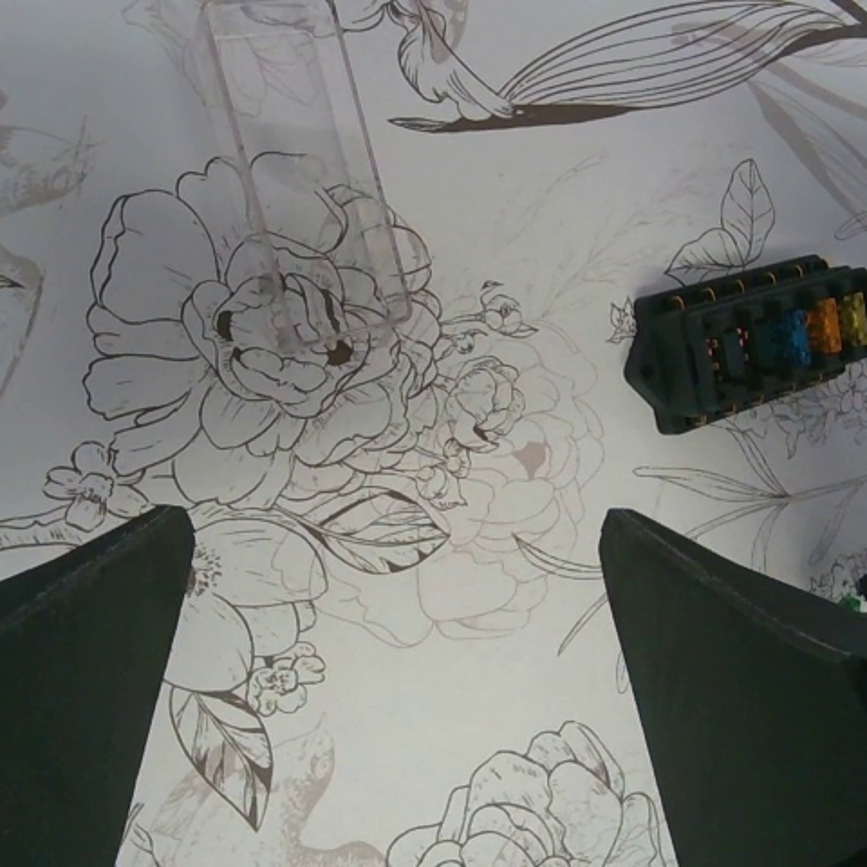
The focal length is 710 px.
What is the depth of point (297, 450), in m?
0.215
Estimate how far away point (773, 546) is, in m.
0.294
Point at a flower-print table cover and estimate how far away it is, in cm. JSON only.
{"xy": [398, 685], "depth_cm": 23.0}
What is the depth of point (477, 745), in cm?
24.2
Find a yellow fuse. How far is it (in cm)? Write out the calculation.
Position in the image: (853, 307)
Edges: (851, 295), (857, 346)
Size in the image = sqrt((857 - 851)**2 + (346 - 295)**2) = 51 px
Actual size ~ 1.9 cm
Depth = focal length * actual size / size in the image = 710 * 1.9 / 51 = 26.5 cm
